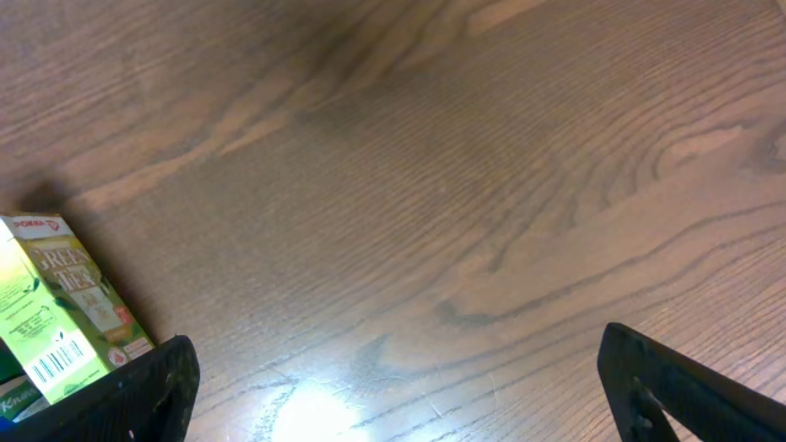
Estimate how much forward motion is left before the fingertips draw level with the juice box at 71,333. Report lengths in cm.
Roughly 11.3 cm.
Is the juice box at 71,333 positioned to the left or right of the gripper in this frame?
Left.
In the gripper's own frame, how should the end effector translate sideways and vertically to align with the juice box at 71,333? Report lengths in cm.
Left: 19.0 cm, then down: 8.9 cm.
